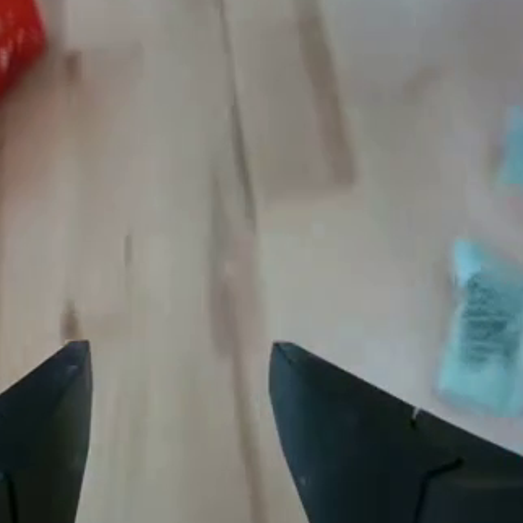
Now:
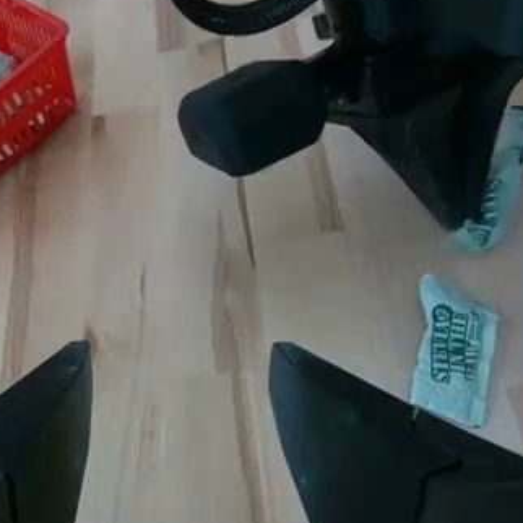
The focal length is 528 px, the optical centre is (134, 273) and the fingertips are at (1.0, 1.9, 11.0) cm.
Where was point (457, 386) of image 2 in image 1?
[495, 370]
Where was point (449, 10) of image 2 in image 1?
out of view
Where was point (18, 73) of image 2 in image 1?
out of view
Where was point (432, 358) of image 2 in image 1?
[466, 337]
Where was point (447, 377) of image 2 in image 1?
[483, 359]
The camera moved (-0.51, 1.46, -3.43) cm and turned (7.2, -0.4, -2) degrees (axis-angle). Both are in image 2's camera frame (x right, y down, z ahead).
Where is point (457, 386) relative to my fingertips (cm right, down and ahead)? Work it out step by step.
In image 1: (495, 370)
Lens distortion: small
Without the rotation = (495, 370) rotated by (-7.2, 0.4, 2) degrees = (508, 455)
Parallax in y = 455 − 386 = 69 px
Pixels from centre = 455 − 273 = 182 px
Depth = (focal length × move down − pixels from centre × move ahead) / parallax = (528 × 1.46 − 182 × (-3.43)) / 69 = (770.88 − (-624.26)) / 69 = 1395.14 / 69 = 20.2 cm
Right of the camera ≈ 12.5 cm
Down from the camera ≈ 4.4 cm
From the fingertips = (right, down, depth) − fingertips = (12.5, 4.4, 20.2) − (1.0, 1.9, 11.0) = (11.5, 2.5, 9.2) cm
If I closed now, would that point be between the fingertips? no
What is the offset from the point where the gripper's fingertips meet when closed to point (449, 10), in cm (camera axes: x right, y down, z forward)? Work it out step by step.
In image 1: out of view, so can't triangulate
Estimated depth ≈ 16.4 cm
Right of the camera ≈ 9.9 cm
Down from the camera ≈ -8.3 cm
From the fingertips = (right, down, depth) − fingertips = (9.9, -8.3, 16.4) − (1.0, 1.9, 11.0) = (8.9, -10.2, 5.4) cm
If I closed now, would that point be between the fingertips? no
